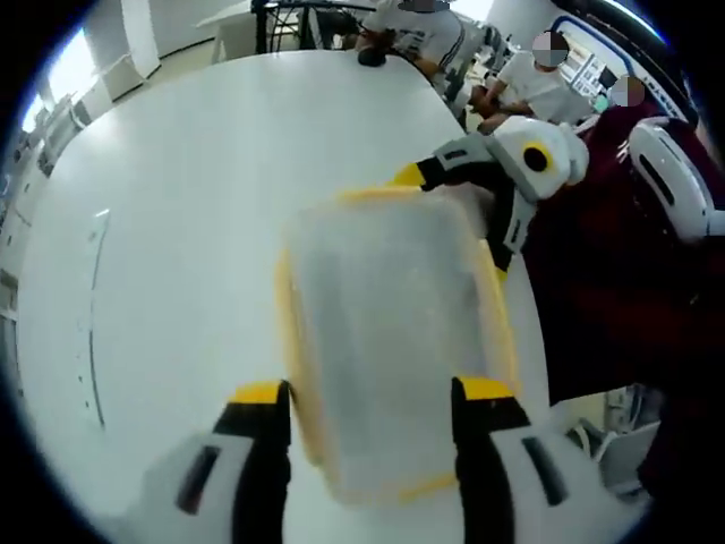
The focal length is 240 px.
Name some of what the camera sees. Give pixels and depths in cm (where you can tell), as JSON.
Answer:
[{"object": "white table", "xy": [193, 204], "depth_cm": 21.0}, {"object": "clear storage box", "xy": [385, 340]}]

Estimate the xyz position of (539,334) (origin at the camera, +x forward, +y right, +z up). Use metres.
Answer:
(0.240, 0.222, -0.082)

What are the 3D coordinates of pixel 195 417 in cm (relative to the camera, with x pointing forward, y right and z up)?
(14.5, -15.8, -13.5)

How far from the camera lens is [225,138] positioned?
0.247 meters

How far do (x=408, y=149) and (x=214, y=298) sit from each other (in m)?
0.293

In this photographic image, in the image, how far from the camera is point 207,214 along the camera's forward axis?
210 millimetres

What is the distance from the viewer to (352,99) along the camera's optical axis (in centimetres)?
31.5

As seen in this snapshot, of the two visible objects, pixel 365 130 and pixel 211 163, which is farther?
pixel 365 130

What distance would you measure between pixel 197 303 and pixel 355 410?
173mm

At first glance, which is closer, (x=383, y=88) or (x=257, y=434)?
(x=257, y=434)

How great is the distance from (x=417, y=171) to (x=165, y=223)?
10.70 inches

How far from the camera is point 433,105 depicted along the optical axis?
35.2 cm

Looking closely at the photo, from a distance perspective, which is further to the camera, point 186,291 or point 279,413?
point 186,291

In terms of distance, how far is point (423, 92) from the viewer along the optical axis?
36.7cm

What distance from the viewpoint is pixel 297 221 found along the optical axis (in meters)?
0.223

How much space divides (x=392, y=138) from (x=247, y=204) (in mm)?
208

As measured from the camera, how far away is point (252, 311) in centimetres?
19.1

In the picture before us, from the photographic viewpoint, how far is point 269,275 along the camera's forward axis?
20.4 cm
